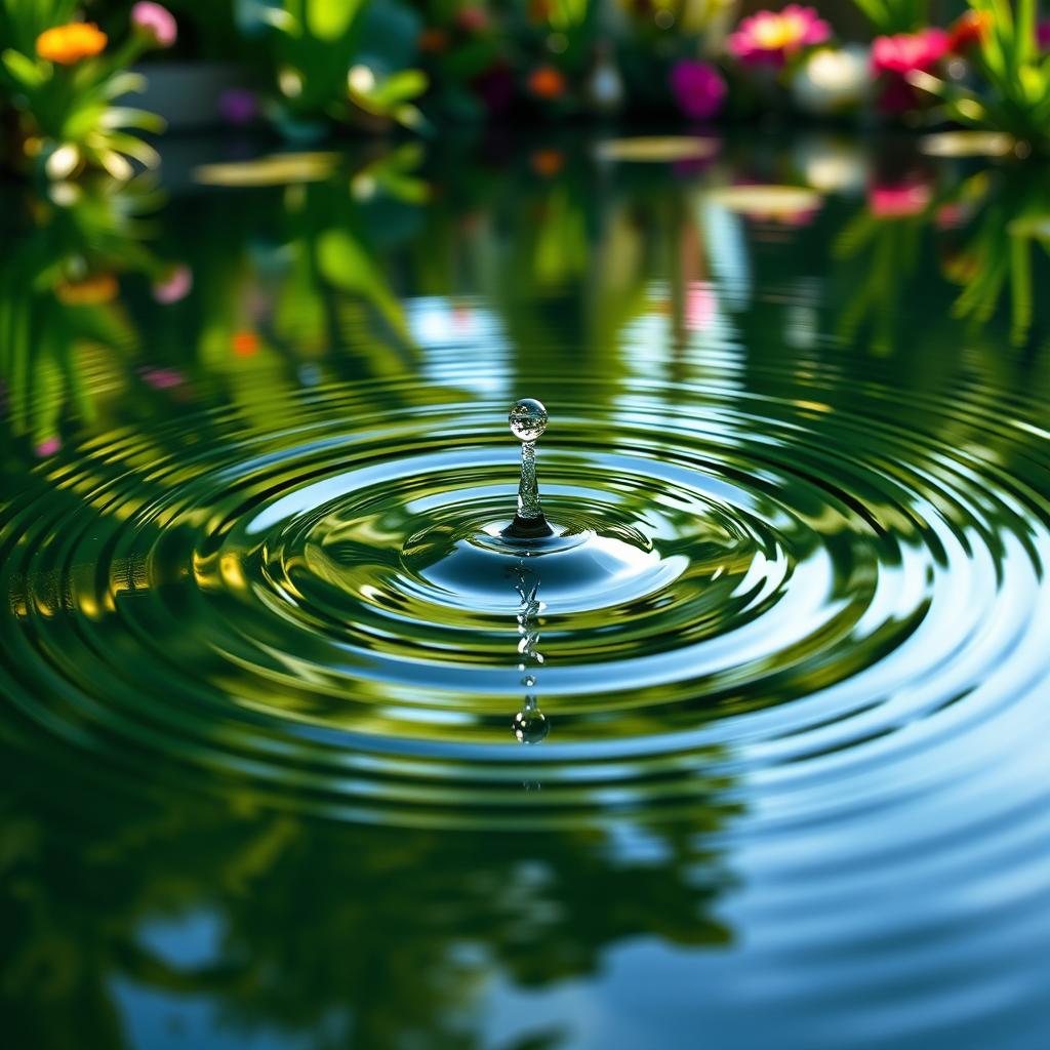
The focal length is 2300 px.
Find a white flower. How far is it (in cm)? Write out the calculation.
Location: (833, 80)
Endpoints: (795, 98), (870, 59)
Apparent size = √((870 - 795)² + (98 - 59)²) = 85 px
Physical size ≈ 7.3 cm
Distance = focal length × physical size / apparent size = 2300 × 7.3 / 85 = 197.5 cm
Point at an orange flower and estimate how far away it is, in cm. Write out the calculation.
Location: (71, 42)
Endpoints: (37, 48), (105, 37)
Apparent size = √((105 - 37)² + (48 - 37)²) = 69 px
Physical size ≈ 4.7 cm
Distance = focal length × physical size / apparent size = 2300 × 4.7 / 69 = 156.7 cm
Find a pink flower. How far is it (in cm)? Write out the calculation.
Location: (910, 51)
Endpoints: (872, 58), (951, 43)
Apparent size = √((951 - 872)² + (58 - 43)²) = 80 px
Physical size ≈ 6.5 cm
Distance = focal length × physical size / apparent size = 2300 × 6.5 / 80 = 186.9 cm
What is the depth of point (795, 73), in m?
2.009
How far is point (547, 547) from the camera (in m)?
0.971
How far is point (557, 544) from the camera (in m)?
0.972
